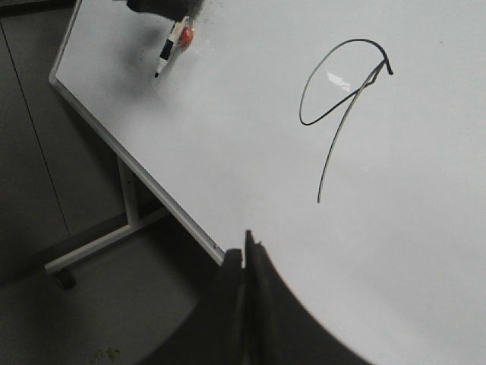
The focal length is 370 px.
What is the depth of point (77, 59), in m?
0.74
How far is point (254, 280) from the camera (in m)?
0.09
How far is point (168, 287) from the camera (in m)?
1.23
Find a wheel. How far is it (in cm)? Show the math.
Pixel: (64, 279)
Edge pixels: (59, 271), (71, 288)
Size in pixels = sqrt((71 - 59)^2 + (288 - 271)^2) = 21 px
Physical size: about 6.8 cm
Distance from the camera = focal length * physical size / size in pixels = 370 * 6.8 / 21 = 119.8 cm
